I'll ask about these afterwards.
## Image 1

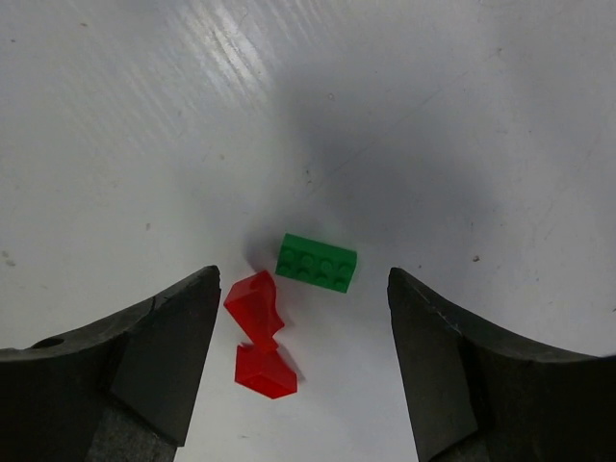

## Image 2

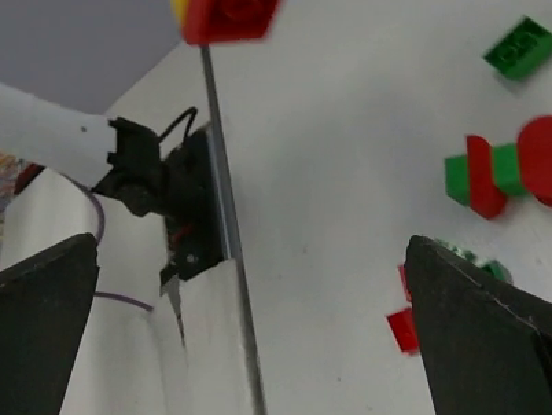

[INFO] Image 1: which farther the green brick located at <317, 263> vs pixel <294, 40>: the green brick located at <317, 263>
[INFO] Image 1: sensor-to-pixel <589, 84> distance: 12.0 cm
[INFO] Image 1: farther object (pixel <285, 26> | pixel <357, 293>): pixel <357, 293>
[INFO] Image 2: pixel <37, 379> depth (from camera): 11.3 cm
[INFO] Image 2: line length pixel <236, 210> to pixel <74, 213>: 40.7 cm
